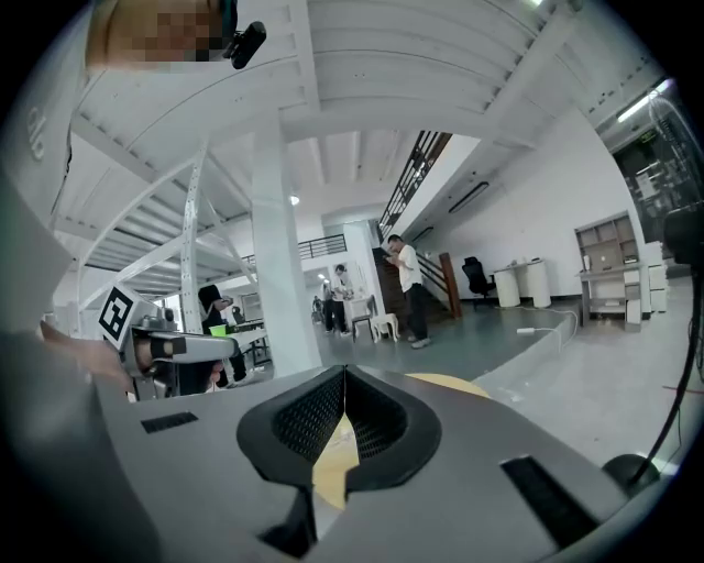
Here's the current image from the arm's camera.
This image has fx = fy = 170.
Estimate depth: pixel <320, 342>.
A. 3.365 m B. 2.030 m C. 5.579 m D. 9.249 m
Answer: A. 3.365 m
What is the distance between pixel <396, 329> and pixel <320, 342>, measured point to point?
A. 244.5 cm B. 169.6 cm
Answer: B. 169.6 cm
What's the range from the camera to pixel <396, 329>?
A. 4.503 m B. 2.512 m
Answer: B. 2.512 m
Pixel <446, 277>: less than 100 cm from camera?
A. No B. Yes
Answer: A. No
